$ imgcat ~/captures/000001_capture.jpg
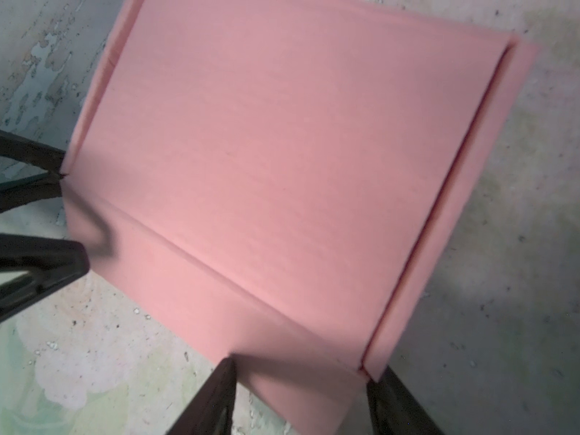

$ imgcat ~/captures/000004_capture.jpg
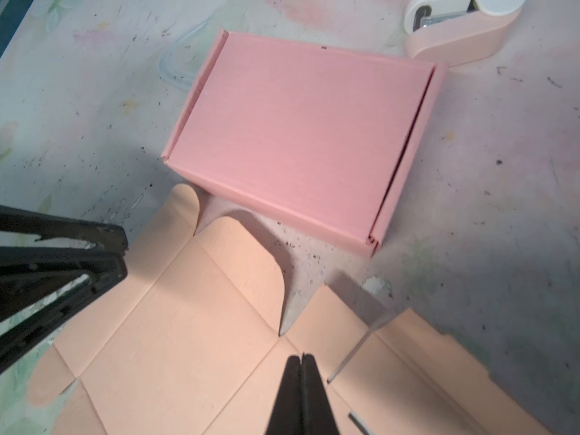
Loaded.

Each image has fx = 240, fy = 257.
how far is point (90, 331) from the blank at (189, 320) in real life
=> approx. 96mm
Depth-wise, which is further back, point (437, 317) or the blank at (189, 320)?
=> the blank at (189, 320)
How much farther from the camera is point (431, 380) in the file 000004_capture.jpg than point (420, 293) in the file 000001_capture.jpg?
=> 63mm
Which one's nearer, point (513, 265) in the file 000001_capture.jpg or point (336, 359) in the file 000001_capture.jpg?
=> point (336, 359) in the file 000001_capture.jpg
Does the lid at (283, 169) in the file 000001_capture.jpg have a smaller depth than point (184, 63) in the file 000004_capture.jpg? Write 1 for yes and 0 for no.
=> 1
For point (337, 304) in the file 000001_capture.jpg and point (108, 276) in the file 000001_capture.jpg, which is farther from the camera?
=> point (108, 276) in the file 000001_capture.jpg
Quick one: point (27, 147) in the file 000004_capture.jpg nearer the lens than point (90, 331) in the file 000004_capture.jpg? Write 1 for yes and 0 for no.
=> 0
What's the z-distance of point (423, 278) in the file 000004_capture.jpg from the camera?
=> approx. 147mm
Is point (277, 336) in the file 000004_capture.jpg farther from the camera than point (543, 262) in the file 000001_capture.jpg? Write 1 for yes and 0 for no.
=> 1
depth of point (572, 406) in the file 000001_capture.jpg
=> approx. 84mm
